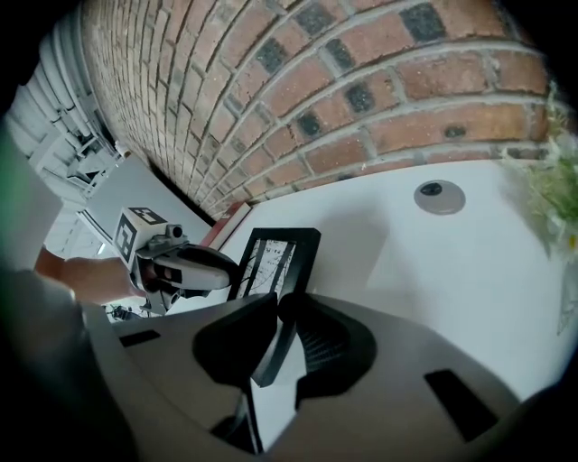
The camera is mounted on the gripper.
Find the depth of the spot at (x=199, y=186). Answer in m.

Approximately 0.60 metres.

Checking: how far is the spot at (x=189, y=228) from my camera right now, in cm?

Approximately 83 centimetres.

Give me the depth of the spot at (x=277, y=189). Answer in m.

Approximately 0.35 metres.

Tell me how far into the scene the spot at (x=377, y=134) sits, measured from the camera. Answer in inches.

Approximately 6 inches.

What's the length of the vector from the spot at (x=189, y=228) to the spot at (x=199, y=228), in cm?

Approximately 7 centimetres.

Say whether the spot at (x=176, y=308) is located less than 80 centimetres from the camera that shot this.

Yes.

